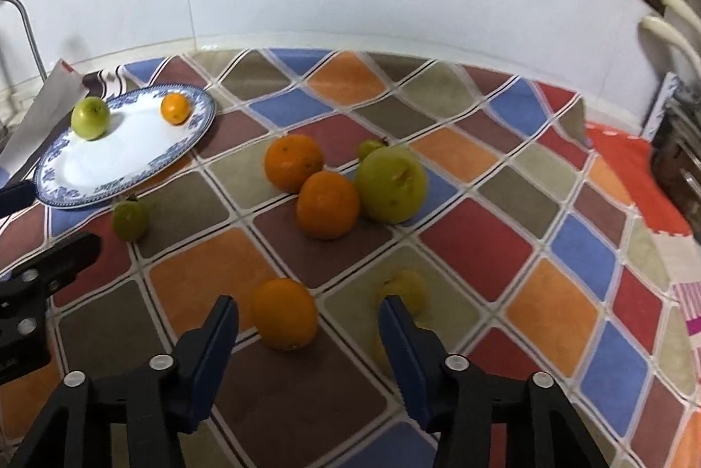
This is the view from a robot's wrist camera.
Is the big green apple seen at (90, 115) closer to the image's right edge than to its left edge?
no

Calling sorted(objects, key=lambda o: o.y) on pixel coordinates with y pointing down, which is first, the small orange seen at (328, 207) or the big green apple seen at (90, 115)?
the big green apple

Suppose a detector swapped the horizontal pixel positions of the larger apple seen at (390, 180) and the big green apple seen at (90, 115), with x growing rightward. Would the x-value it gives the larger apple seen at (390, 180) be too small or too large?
too small

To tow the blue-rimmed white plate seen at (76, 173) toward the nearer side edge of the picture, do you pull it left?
yes

